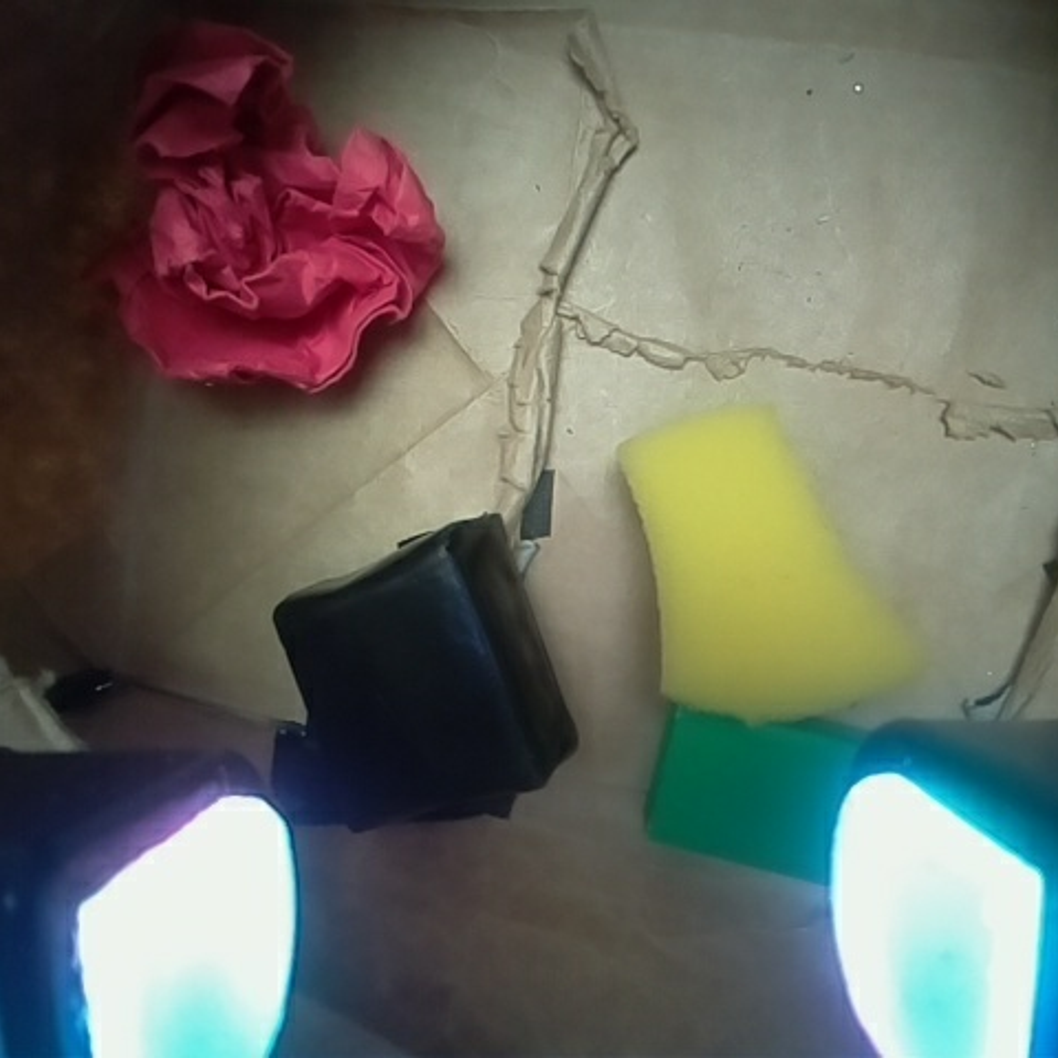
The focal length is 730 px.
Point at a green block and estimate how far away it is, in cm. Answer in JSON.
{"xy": [757, 796], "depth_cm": 13.6}
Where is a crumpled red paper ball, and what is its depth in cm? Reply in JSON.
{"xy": [270, 214], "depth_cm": 12.5}
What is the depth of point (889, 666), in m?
0.122
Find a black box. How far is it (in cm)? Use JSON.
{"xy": [424, 673], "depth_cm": 12.7}
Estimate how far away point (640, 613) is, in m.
0.149
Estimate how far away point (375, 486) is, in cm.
15.6
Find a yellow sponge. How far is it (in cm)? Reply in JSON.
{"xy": [759, 565], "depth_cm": 12.3}
